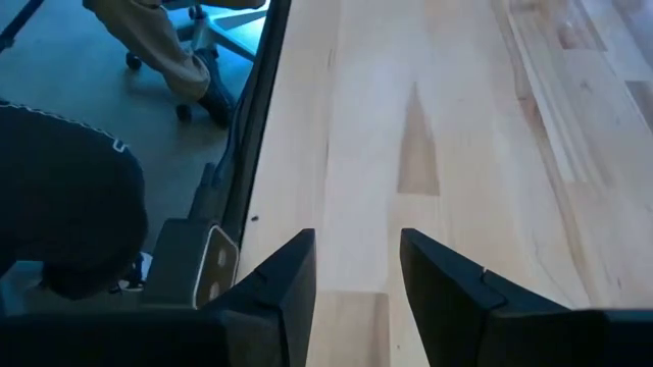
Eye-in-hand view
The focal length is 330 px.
| depth reading for the spot at pixel (289,276) (mm) | 70 |
| the spot at pixel (295,229) camera depth (mm) | 221 |
| the spot at pixel (624,27) distance from lens (mm) | 337 |
| estimated depth of the spot at pixel (296,53) (mm) | 306 |
| closer: the spot at pixel (36,66) or the spot at pixel (404,56) | spot at pixel (404,56) |
| the spot at pixel (414,171) depth (mm) | 245 |
| direct distance the spot at pixel (296,53)–the spot at pixel (289,276) (mm) | 276 |
